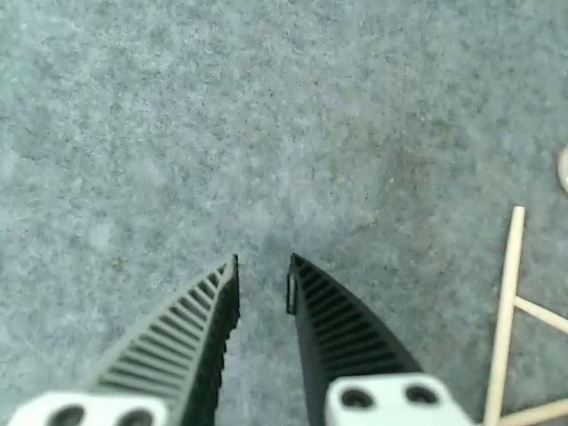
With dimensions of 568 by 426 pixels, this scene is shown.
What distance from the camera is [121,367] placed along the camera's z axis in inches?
3.24

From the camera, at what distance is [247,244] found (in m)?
0.164

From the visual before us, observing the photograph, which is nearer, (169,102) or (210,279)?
(210,279)

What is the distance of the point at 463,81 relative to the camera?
17.4cm

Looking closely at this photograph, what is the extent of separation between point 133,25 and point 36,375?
14.2 cm

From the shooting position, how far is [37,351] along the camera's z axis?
0.510 feet

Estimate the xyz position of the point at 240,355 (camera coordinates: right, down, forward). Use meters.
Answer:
(-0.014, 0.059, 0.163)

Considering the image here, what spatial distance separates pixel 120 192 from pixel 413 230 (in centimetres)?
12.1

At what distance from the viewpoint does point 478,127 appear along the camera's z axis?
6.86 inches

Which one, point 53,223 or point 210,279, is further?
point 53,223

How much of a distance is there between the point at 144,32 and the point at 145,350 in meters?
0.129

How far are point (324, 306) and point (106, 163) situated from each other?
105mm

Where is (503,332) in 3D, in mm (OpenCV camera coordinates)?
(96, 51, 170)

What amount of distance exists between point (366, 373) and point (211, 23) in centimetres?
14.3

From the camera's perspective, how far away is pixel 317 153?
0.548 feet

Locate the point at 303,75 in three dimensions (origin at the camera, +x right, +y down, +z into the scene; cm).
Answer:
(1.2, -5.6, 16.7)

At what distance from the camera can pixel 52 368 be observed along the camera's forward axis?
0.156 m

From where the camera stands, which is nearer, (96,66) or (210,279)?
(210,279)

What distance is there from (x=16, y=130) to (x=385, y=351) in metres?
0.155

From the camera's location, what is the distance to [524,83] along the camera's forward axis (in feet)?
0.579

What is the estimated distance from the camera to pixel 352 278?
0.550 ft
